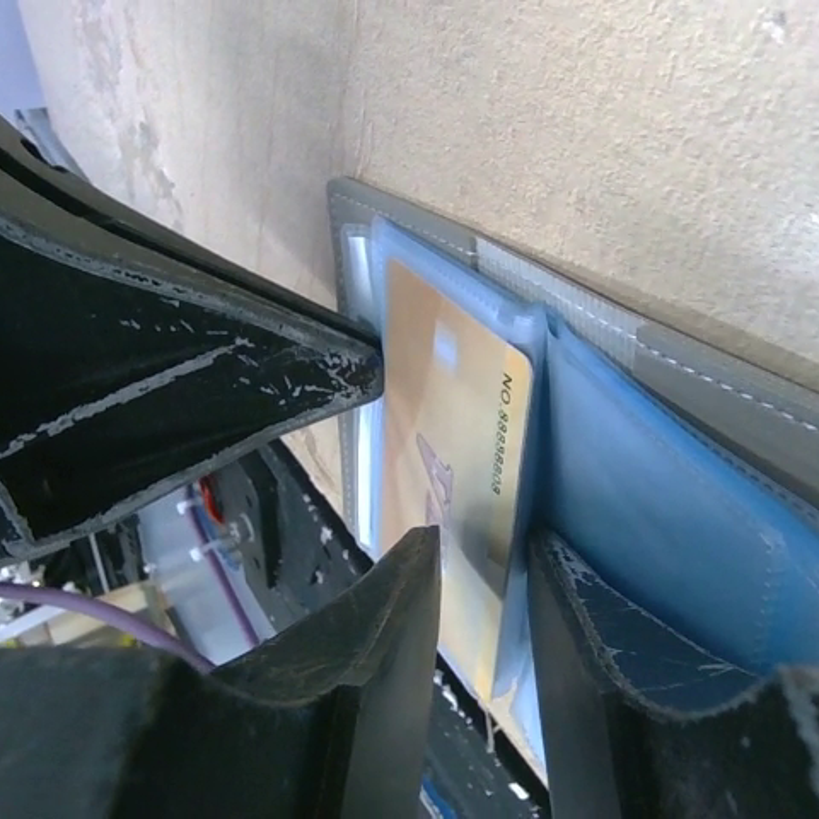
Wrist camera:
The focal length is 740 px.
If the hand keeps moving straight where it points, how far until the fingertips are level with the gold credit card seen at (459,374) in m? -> 0.021
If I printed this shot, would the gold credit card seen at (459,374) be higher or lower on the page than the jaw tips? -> Higher
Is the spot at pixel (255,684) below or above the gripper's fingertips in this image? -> Below
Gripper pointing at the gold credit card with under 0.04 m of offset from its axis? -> Yep
